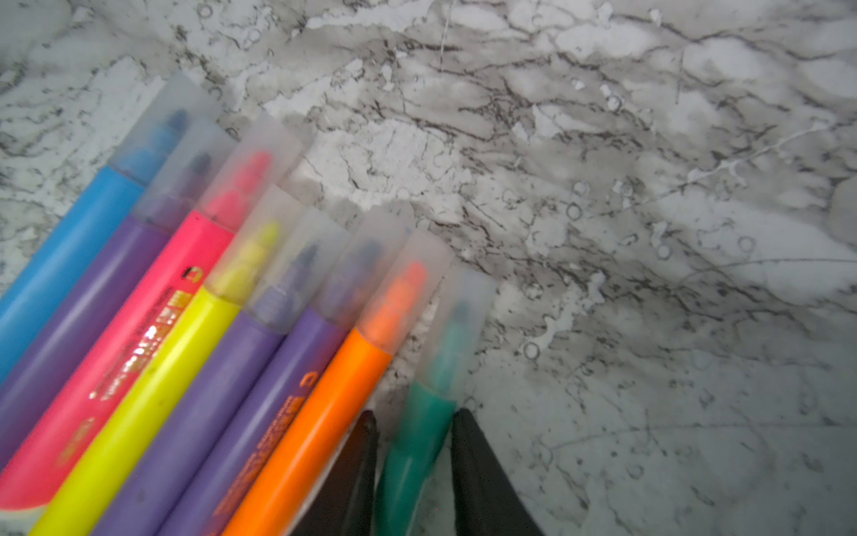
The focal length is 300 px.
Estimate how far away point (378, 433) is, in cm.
9.7
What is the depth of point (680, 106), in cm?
10.7
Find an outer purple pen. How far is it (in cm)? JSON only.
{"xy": [67, 337], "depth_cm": 8.5}
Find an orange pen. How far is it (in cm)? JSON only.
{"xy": [269, 508], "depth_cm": 8.2}
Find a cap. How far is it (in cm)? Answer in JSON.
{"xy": [296, 266], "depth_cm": 9.3}
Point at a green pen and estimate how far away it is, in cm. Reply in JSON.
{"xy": [468, 287], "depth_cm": 10.1}
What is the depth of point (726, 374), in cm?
10.0
